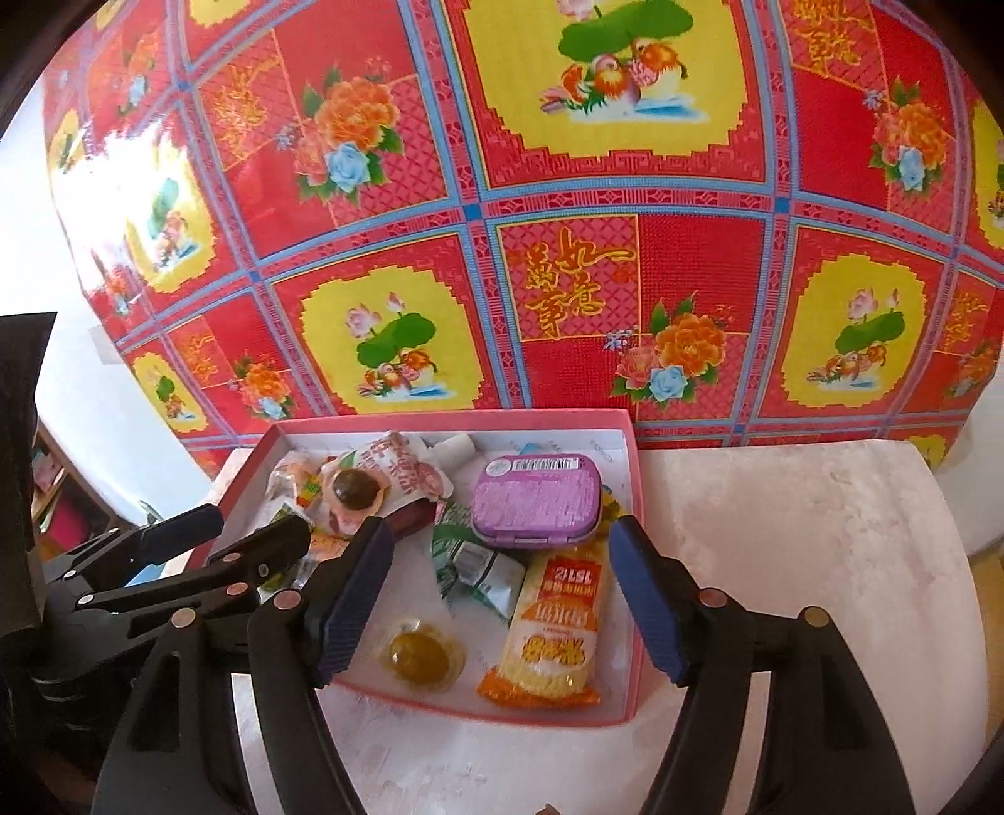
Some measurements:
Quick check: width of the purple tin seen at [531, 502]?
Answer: 5.6 centimetres
